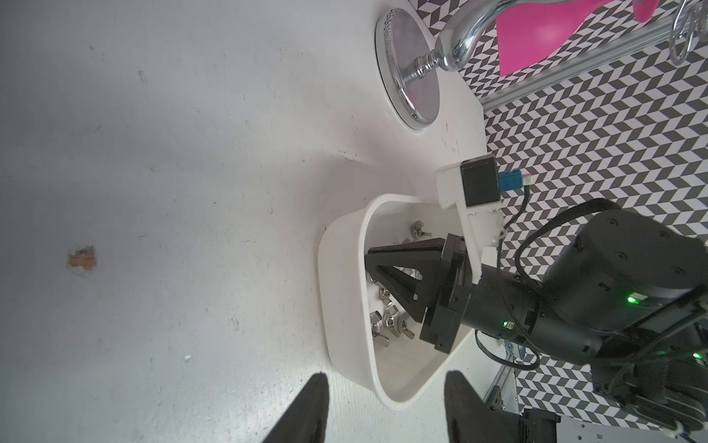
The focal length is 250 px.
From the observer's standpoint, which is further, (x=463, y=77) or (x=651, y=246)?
(x=463, y=77)

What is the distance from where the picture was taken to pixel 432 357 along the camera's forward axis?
0.854ft

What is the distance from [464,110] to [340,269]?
56.7 cm

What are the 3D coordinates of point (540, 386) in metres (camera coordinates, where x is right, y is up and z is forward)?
(0.472, -0.398, 0.692)

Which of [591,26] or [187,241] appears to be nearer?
[187,241]

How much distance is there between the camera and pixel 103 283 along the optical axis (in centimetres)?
12.2

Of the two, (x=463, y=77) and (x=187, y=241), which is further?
(x=463, y=77)

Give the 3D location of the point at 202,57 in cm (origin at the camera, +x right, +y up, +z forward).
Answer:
(-11.3, 11.1, 16.6)

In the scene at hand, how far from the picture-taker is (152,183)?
0.458ft

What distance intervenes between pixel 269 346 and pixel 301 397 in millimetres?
122

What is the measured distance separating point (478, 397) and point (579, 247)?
14.6 cm

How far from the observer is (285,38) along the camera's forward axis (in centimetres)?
22.0

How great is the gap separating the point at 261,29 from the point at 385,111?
172 mm

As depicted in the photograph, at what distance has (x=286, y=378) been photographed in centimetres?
19.0

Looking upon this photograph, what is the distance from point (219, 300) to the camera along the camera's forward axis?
6.32 inches

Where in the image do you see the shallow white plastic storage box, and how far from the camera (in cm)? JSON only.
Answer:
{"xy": [341, 291], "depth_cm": 18.8}

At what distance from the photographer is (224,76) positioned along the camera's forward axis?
6.91 inches

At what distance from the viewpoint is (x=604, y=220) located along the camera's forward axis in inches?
6.61
